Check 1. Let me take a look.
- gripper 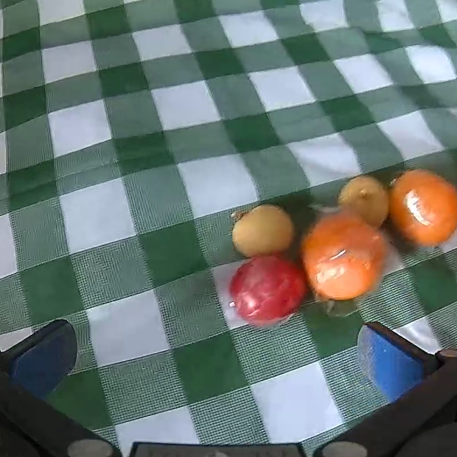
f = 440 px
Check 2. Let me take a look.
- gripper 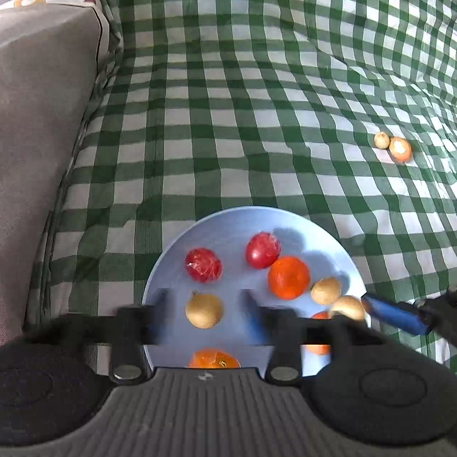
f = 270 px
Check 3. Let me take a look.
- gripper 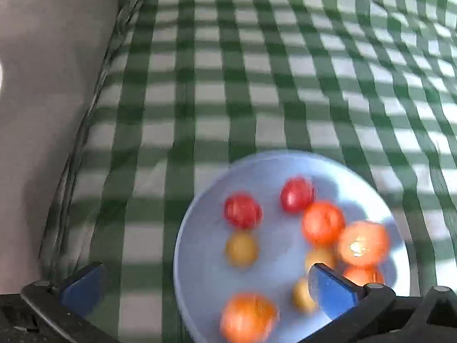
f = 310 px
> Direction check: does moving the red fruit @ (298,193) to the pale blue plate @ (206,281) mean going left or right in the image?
left
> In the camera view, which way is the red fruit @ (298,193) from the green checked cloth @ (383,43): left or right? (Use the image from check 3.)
left
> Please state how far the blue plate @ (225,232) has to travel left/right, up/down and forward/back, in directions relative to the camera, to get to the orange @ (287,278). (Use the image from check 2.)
right: 4.8 cm, down: 3.7 cm, back: 3.0 cm
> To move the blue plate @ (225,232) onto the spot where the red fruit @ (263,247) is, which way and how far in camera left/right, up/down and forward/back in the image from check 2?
right: 3.1 cm, down: 1.2 cm, back: 1.4 cm
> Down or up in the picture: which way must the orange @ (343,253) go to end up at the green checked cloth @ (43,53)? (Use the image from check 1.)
up
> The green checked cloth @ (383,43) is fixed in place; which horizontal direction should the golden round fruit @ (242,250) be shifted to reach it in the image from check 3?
right
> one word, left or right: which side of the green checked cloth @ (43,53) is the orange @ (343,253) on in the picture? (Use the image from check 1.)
right
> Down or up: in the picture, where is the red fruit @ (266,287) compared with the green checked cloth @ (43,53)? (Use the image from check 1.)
down
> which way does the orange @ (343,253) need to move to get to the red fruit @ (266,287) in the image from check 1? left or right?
left
